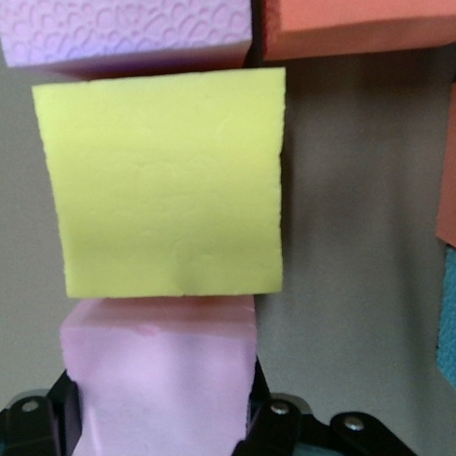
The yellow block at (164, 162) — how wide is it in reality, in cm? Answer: About 5.9 cm across.
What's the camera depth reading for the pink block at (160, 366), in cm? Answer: Approximately 12.0 cm.
